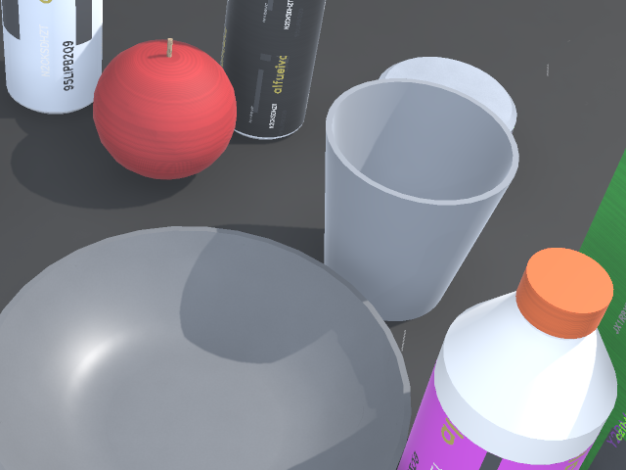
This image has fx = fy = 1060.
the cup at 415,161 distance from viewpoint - 21.4 in.
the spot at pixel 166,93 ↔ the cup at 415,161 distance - 5.1 in.
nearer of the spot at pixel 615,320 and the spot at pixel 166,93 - The spot at pixel 615,320.
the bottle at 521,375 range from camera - 14.0 in.
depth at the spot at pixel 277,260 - 19.8 in.
